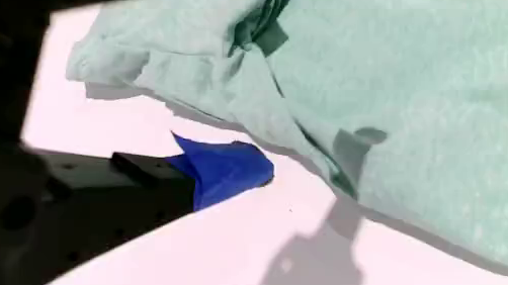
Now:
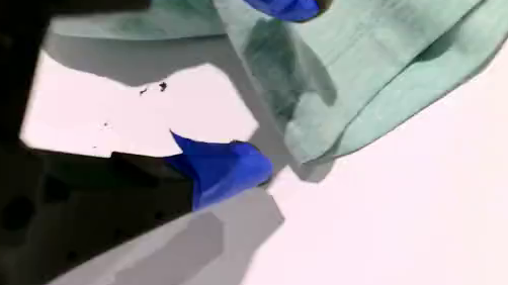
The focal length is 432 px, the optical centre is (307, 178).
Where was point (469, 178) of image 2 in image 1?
out of view
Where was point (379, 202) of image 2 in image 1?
out of view
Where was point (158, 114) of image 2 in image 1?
out of view
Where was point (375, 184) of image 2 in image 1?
out of view
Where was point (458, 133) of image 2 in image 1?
out of view
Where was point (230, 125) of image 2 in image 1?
out of view
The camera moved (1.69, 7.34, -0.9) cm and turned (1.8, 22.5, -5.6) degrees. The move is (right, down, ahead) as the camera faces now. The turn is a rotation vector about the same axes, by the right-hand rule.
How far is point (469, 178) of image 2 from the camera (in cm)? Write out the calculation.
Match in image 1: out of view, so can't triangulate
Depth by eye ≈ 13.5 cm
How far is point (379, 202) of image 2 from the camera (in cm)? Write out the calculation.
Match in image 1: out of view, so can't triangulate
Depth by eye ≈ 13.5 cm
